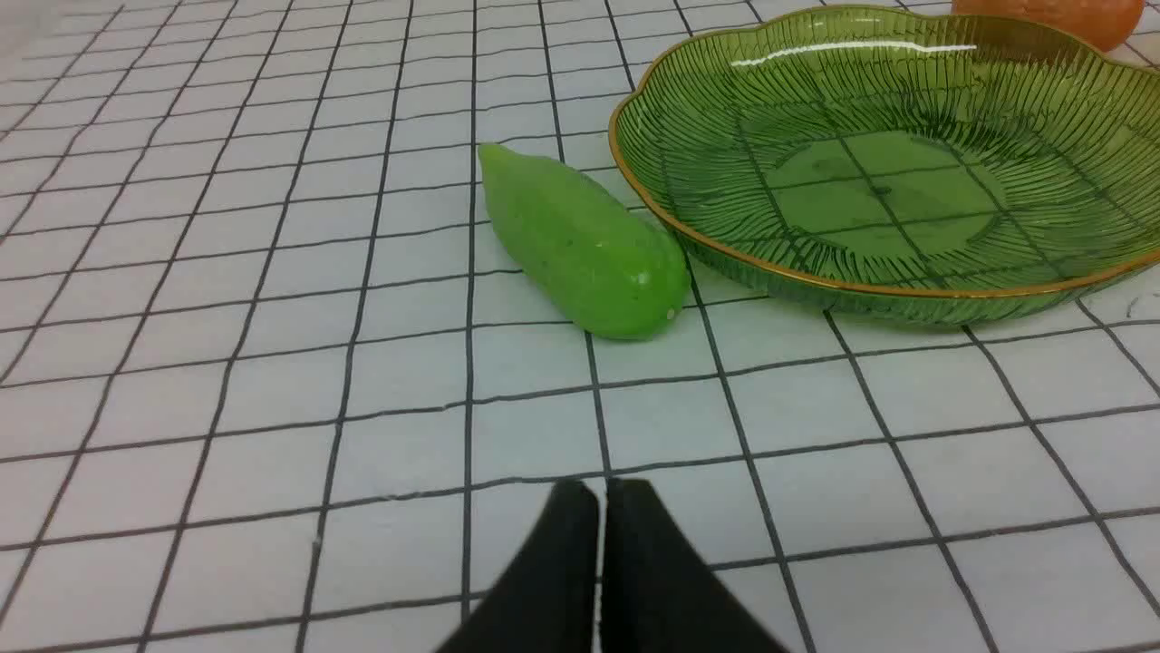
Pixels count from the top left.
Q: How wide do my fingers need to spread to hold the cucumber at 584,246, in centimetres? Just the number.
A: 4.8
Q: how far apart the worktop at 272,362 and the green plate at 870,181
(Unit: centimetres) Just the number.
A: 28.4
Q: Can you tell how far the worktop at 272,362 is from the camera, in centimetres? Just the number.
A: 32.8
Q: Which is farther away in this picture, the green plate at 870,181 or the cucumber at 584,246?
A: green plate
